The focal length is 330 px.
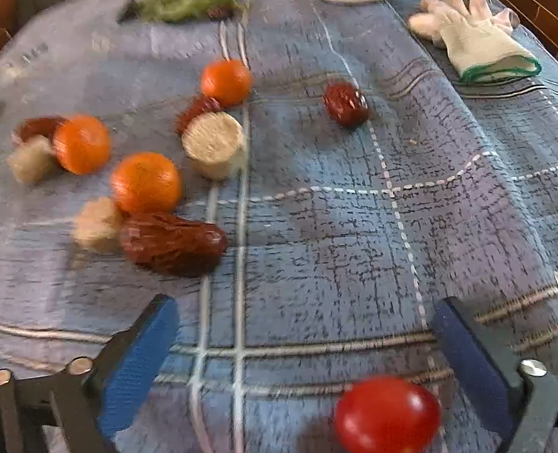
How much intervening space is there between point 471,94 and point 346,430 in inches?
8.19

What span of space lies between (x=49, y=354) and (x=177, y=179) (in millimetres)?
106

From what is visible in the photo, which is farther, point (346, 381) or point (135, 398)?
point (346, 381)

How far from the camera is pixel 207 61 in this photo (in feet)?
0.724

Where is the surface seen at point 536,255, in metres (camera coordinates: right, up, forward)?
(0.098, -0.013, 0.095)

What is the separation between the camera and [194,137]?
0.150 m

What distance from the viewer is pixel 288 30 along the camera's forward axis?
0.746 ft

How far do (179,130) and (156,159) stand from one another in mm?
34

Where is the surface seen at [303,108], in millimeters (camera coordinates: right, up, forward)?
(14, 70, 182)

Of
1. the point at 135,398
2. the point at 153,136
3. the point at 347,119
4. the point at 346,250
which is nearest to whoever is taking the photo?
the point at 135,398

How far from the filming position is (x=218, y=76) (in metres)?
0.174

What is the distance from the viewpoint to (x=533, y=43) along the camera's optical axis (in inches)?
8.21

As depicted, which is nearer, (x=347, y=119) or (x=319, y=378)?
(x=319, y=378)

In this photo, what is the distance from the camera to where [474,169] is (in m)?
0.127

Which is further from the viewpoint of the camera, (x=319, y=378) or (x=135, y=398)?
(x=319, y=378)

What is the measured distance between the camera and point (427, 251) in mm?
126

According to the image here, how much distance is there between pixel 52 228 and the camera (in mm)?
157

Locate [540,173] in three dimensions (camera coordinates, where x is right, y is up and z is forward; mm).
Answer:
(143, 27, 134)

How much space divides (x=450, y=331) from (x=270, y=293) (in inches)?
2.69

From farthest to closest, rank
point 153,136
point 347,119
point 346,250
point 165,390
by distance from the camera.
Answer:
point 153,136
point 347,119
point 346,250
point 165,390

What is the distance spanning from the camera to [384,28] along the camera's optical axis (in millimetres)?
214

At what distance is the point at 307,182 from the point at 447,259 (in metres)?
0.072

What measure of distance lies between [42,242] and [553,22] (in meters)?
0.788
